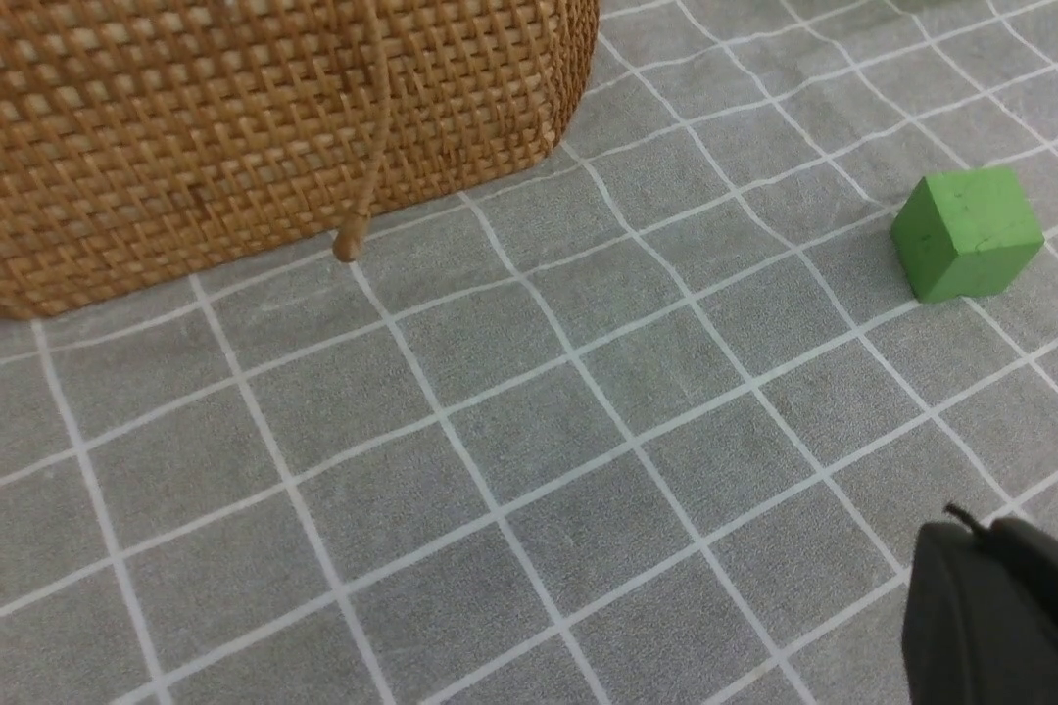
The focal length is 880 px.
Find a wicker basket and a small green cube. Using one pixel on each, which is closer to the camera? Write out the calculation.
Wicker basket: pixel (216, 118), depth ≈ 26.2 cm
Small green cube: pixel (968, 238), depth ≈ 31.3 cm
Compare the depths: 26.2 < 31.3
Closer to the camera: wicker basket
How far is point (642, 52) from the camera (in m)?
0.418
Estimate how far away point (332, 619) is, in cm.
24.6
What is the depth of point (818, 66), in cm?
42.7
